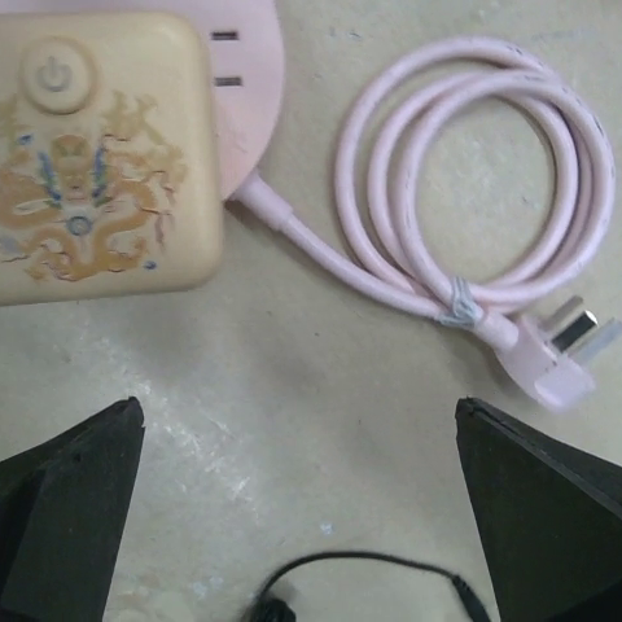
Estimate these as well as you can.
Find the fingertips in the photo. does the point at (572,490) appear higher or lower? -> The point at (572,490) is lower in the photo.
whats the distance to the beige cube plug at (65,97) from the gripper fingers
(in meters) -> About 0.091 meters from the beige cube plug at (65,97).
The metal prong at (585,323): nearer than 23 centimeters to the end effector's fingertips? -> Yep.
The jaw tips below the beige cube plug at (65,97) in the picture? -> Yep.
